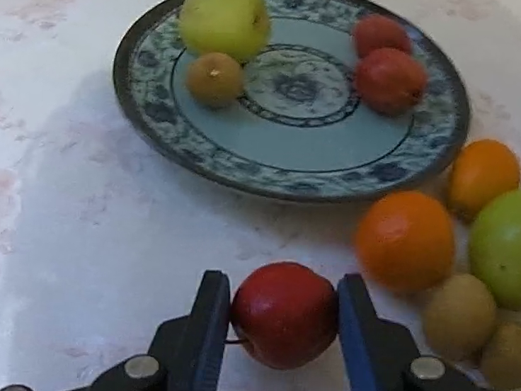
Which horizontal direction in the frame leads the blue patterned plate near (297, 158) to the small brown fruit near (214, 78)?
Left
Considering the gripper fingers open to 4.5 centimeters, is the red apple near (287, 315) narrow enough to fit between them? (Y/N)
Y
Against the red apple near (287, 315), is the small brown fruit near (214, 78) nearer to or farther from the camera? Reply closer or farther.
Farther
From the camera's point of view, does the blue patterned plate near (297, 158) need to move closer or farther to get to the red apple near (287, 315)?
Closer
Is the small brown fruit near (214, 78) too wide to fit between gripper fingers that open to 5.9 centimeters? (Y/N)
N
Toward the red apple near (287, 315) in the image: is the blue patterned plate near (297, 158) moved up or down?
Down
